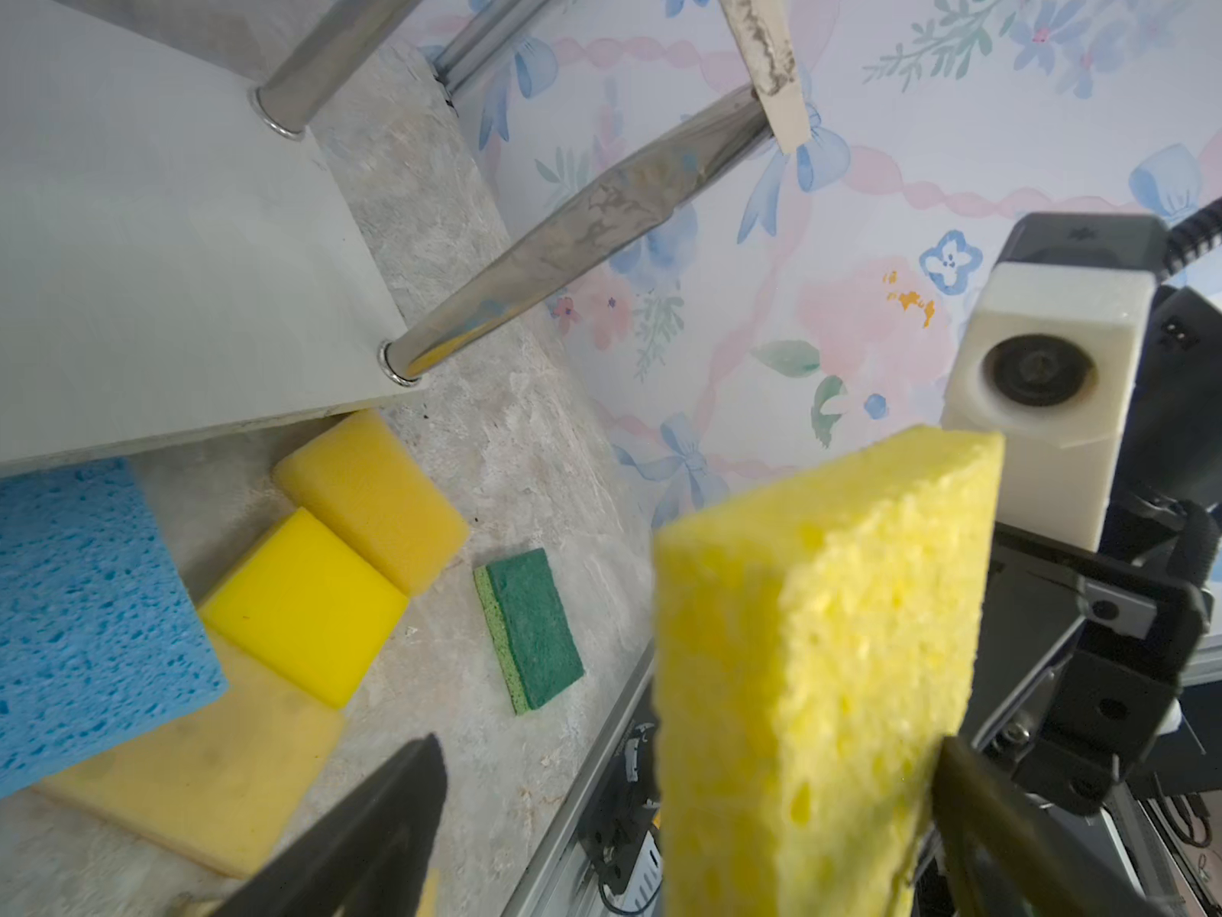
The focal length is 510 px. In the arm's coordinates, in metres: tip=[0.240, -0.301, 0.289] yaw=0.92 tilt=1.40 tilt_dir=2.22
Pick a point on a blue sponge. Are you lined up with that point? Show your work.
Blue sponge: pixel (88, 651)
Going straight down, the gripper lands at: (680, 768)
Error right in the image: about -0.053 m
Error up in the image: about 0.066 m
Image right, in the arm's axes = (cos(yaw), sin(yaw)) = (cos(0.92), sin(0.92)) = (0.606, 0.796)
Image up, in the arm's axes = (-sin(yaw), cos(yaw)) = (-0.796, 0.606)
Move = error right * image right + error up * image up = -0.053 * (0.606, 0.796) + 0.066 * (-0.796, 0.606) = (-0.085, -0.002) m
Goal = tip + move = (0.240, -0.301) + (-0.085, -0.002) = (0.155, -0.303) m
Length of the move = sqrt((-0.085)^2 + (-0.002)^2) = 0.085 m
Lined up (within 0.02 m)? 0.085 >= 0.02, so no
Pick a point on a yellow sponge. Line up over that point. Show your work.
Yellow sponge: pixel (353, 475)
Going straight down, the gripper lands at: (680, 768)
Error right in the image: about -0.002 m
Error up in the image: about 0.204 m
Image right, in the arm's axes = (cos(yaw), sin(yaw)) = (cos(0.92), sin(0.92)) = (0.606, 0.796)
Image up, in the arm's axes = (-sin(yaw), cos(yaw)) = (-0.796, 0.606)
Move = error right * image right + error up * image up = -0.002 * (0.606, 0.796) + 0.204 * (-0.796, 0.606) = (-0.164, 0.122) m
Goal = tip + move = (0.240, -0.301) + (-0.164, 0.122) = (0.076, -0.179) m
Length of the move = sqrt((-0.164)^2 + 0.122^2) = 0.204 m
Lined up before the move (within 0.02 m)? 0.204 >= 0.02, so no
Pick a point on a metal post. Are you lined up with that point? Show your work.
Metal post: pixel (632, 199)
Going straight down, the gripper lands at: (680, 768)
Error right in the image: about -0.019 m
Error up in the image: about 0.254 m
Image right, in the arm's axes = (cos(yaw), sin(yaw)) = (cos(0.92), sin(0.92)) = (0.606, 0.796)
Image up, in the arm's axes = (-sin(yaw), cos(yaw)) = (-0.796, 0.606)
Move = error right * image right + error up * image up = -0.019 * (0.606, 0.796) + 0.254 * (-0.796, 0.606) = (-0.214, 0.139) m
Goal = tip + move = (0.240, -0.301) + (-0.214, 0.139) = (0.026, -0.162) m
Length of the move = sqrt((-0.214)^2 + 0.139^2) = 0.255 m
Lined up (within 0.02 m)? 0.255 >= 0.02, so no
